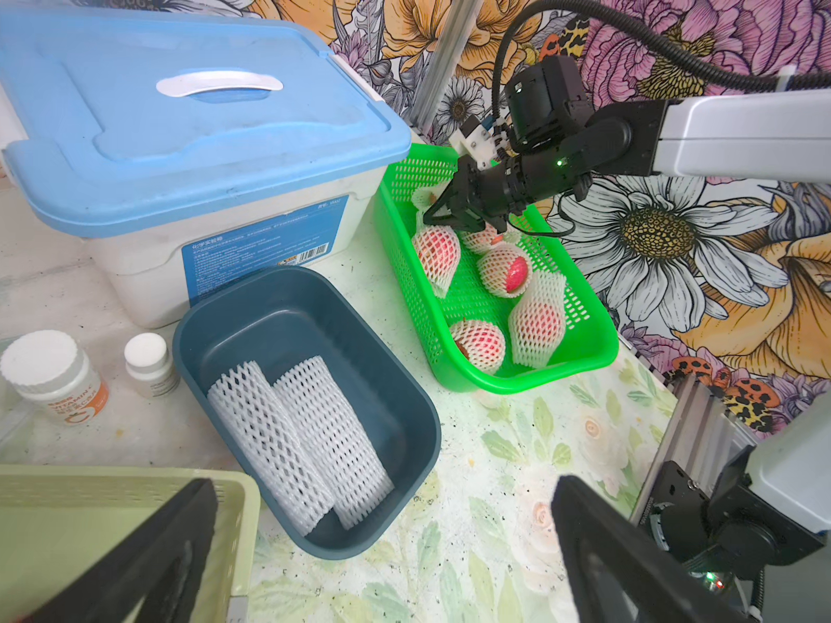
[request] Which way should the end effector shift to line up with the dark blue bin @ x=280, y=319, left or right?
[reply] Left
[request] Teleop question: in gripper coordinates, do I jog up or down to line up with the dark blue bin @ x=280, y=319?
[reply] Down
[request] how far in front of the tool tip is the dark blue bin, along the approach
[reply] 29.5 cm
